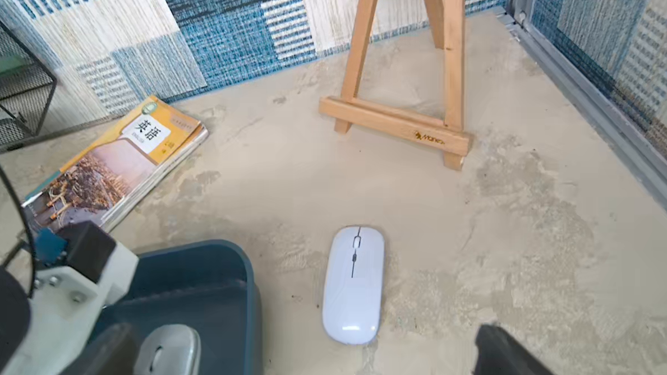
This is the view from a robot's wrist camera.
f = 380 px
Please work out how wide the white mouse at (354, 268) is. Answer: about 5.6 centimeters
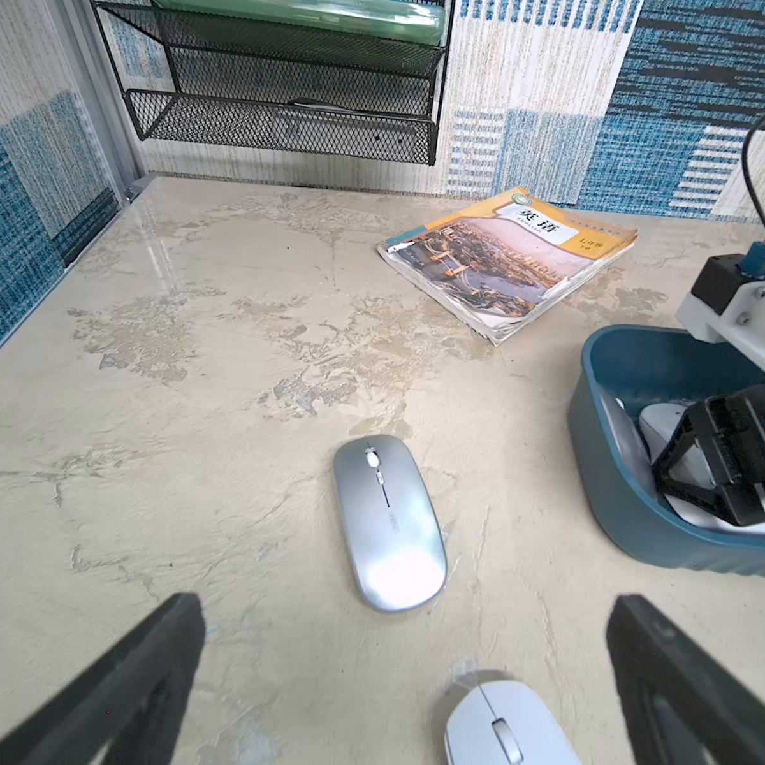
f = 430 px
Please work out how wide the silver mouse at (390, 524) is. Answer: about 5.4 centimeters
